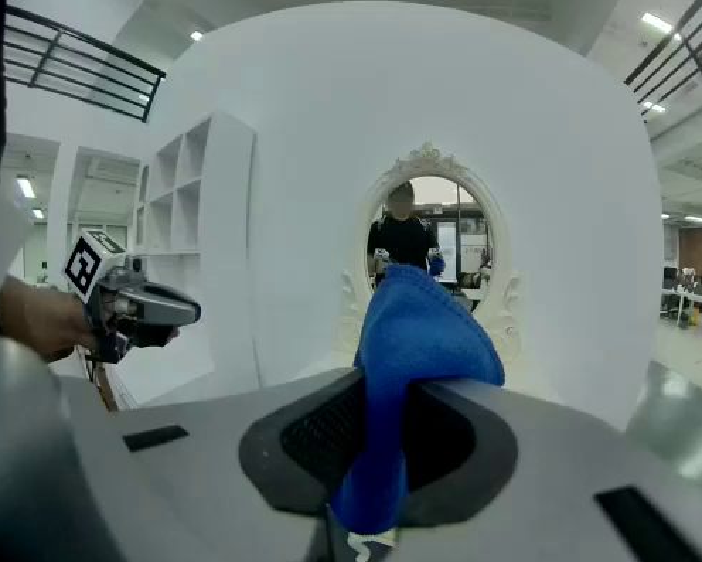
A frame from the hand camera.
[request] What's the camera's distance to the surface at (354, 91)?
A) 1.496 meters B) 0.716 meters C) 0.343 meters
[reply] B) 0.716 meters
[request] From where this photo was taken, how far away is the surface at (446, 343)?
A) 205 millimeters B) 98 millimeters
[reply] B) 98 millimeters
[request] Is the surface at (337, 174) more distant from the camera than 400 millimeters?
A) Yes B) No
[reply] A) Yes
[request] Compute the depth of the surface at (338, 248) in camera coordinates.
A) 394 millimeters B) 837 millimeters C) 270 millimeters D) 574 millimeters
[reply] B) 837 millimeters
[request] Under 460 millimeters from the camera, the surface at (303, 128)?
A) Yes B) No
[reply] B) No
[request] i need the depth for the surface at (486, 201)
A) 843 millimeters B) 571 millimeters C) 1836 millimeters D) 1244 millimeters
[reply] B) 571 millimeters
